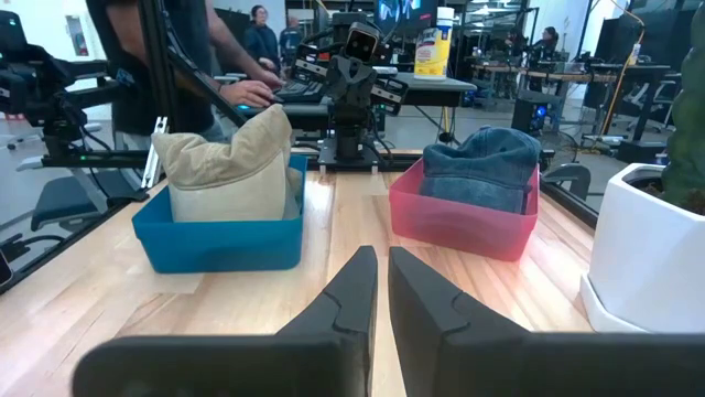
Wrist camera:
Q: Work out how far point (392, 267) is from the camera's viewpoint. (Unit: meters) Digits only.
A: 0.095
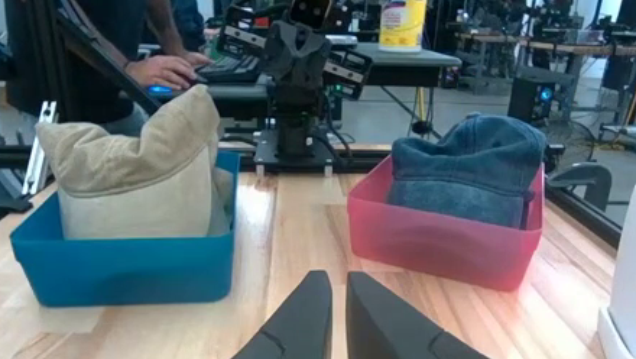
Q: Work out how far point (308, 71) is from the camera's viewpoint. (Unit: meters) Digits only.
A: 0.565
